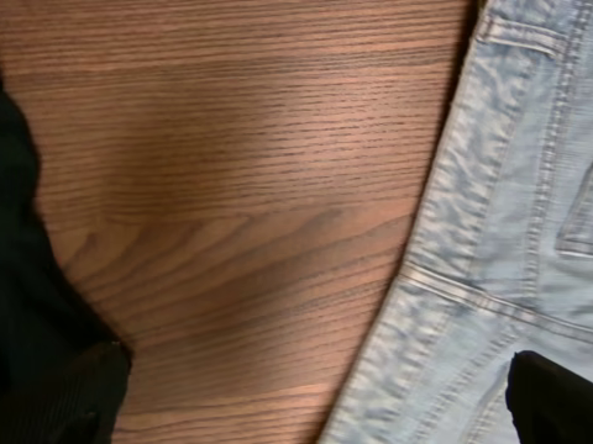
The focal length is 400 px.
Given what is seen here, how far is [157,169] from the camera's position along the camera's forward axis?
24.1 centimetres

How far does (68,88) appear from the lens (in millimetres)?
231

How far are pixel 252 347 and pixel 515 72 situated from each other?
0.242m

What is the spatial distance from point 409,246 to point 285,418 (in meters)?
0.145

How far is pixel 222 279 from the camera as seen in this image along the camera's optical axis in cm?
25.5

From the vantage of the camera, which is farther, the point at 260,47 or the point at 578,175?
the point at 578,175

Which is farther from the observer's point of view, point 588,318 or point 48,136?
point 588,318

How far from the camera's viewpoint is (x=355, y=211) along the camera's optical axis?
0.824ft

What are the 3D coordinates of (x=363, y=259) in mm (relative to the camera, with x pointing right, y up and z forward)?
(44, -24, 257)

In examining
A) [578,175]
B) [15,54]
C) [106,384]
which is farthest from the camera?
[578,175]

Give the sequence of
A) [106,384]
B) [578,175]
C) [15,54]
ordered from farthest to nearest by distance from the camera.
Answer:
[578,175]
[15,54]
[106,384]

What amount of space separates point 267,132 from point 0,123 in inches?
5.57

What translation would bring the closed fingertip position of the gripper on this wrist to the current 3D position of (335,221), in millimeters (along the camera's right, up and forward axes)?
(20, 34, 157)

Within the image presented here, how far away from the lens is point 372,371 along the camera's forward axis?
272 millimetres

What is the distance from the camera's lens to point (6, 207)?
226mm

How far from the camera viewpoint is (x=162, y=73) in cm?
23.2

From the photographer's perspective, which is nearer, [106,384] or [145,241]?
[106,384]

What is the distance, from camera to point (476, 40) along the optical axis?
0.774 ft

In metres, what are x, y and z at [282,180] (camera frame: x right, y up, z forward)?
(-0.008, 0.025, 0.246)

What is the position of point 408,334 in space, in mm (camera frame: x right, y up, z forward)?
(76, -77, 268)

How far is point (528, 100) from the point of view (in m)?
0.244

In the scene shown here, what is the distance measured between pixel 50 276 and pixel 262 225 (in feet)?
0.416

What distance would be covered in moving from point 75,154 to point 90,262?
6.4 cm

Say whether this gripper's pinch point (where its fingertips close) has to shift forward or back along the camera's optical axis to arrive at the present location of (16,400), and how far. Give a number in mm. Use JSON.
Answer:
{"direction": "back", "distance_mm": 28}

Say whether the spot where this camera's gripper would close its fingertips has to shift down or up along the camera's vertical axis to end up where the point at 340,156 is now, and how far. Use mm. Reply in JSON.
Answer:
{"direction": "up", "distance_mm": 74}

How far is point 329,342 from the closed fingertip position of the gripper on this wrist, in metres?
0.178

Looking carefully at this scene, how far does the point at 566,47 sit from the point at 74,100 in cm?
29.6
